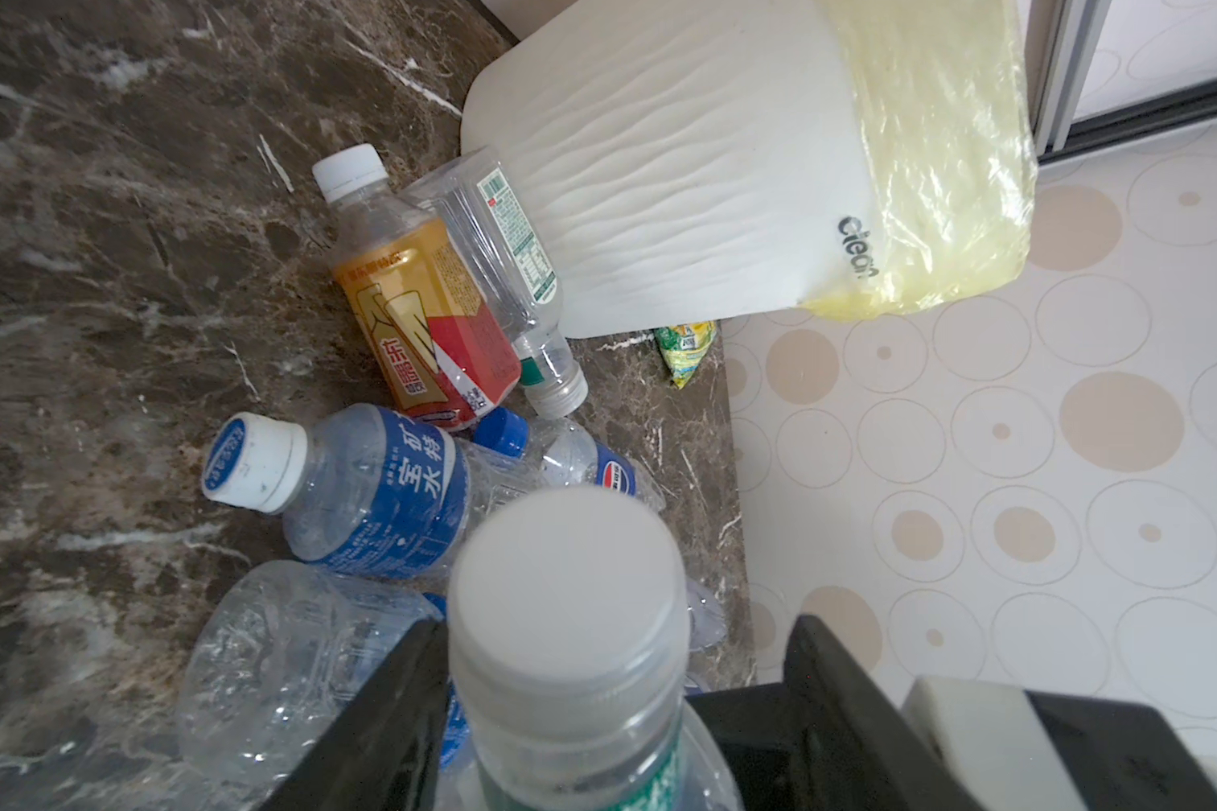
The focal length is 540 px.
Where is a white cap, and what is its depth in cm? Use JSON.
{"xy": [252, 472], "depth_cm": 18.6}
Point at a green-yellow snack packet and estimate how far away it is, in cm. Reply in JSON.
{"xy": [680, 342], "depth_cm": 58.3}
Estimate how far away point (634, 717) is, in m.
0.08
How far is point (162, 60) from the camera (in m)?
0.22
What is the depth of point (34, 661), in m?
0.17
